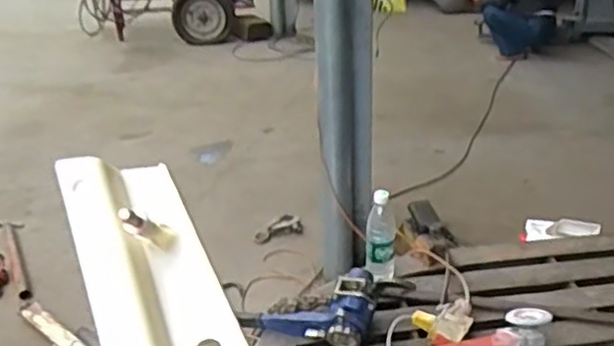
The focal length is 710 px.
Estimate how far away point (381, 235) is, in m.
1.603
